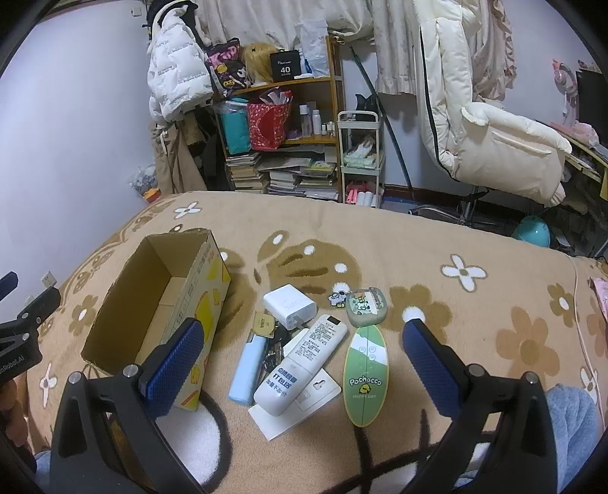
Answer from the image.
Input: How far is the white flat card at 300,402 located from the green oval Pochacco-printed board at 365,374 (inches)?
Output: The real-world distance between the white flat card at 300,402 and the green oval Pochacco-printed board at 365,374 is approximately 3.3 in.
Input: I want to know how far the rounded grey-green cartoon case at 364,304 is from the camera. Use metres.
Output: The rounded grey-green cartoon case at 364,304 lies at roughly 0.304 m from the camera.
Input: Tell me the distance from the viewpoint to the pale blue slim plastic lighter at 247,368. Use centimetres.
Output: The pale blue slim plastic lighter at 247,368 has a depth from the camera of 25.6 cm.
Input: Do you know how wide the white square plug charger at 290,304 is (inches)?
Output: For the white square plug charger at 290,304, the width is 2.7 in.
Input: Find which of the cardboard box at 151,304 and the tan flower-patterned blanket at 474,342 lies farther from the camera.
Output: Between the cardboard box at 151,304 and the tan flower-patterned blanket at 474,342, the greater distance from the camera belongs to the cardboard box.
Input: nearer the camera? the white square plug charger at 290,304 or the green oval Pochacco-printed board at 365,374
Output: The nearer to the camera, of the white square plug charger at 290,304 and the green oval Pochacco-printed board at 365,374, is the green oval Pochacco-printed board.
